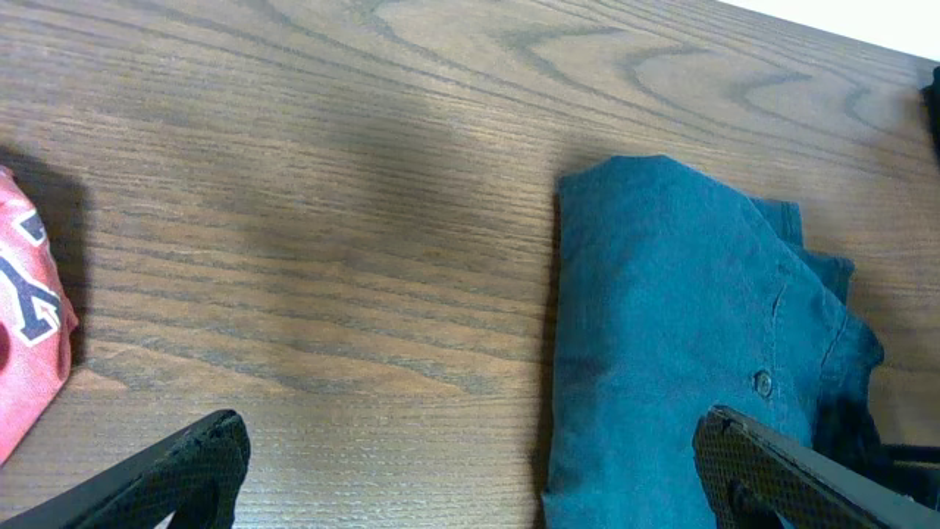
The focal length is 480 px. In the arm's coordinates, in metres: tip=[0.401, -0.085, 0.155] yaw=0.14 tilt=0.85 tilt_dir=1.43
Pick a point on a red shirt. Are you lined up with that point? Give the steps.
Red shirt: at (30, 338)
Spot straight below the gripper: (373, 434)
Error right in the image: about -0.143 m
Error up in the image: about 0.033 m
Image right, in the arm's axes = (cos(yaw), sin(yaw)) = (cos(0.14), sin(0.14)) = (0.990, 0.140)
Image up, in the arm's axes = (-sin(yaw), cos(yaw)) = (-0.140, 0.990)
Move = error right * image right + error up * image up = -0.143 * (0.990, 0.140) + 0.033 * (-0.140, 0.990) = (-0.146, 0.013) m
Target = tip + move = (0.401, -0.085) + (-0.146, 0.013) = (0.255, -0.072) m
Length of the move = sqrt((-0.146)^2 + 0.013^2) = 0.147 m
Lined up (within 0.02 m)? 0.147 >= 0.02, so no
